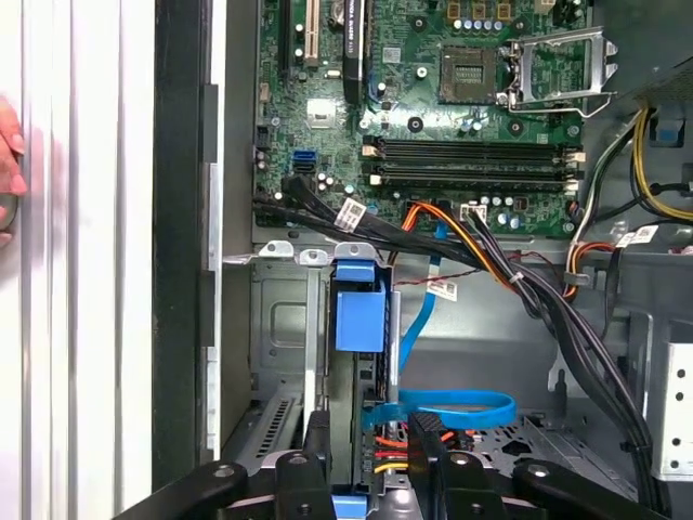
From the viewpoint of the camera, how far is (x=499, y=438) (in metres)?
0.322

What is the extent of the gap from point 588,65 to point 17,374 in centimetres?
52.5

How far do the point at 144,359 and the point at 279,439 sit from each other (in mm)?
160

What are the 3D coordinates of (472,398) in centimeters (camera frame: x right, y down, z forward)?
(6.8, 7.0, 22.7)

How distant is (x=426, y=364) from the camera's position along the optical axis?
1.168 ft

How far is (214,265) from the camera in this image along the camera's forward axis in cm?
18.1

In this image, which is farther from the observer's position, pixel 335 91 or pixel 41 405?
pixel 41 405

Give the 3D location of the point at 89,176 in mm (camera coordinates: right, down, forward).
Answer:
(-212, -75, 354)

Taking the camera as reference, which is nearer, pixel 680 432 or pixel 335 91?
pixel 680 432

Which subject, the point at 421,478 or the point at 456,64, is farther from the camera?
the point at 456,64

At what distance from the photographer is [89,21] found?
0.348 meters

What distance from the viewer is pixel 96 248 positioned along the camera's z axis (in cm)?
35.7

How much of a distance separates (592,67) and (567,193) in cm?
9.0

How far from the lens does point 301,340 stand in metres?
0.352

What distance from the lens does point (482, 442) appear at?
31.3 cm

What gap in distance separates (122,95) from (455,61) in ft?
0.880

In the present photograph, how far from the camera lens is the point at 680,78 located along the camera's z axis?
0.256 meters

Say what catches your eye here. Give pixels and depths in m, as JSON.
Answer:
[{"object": "grey drive cage", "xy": [275, 324], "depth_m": 0.352}]
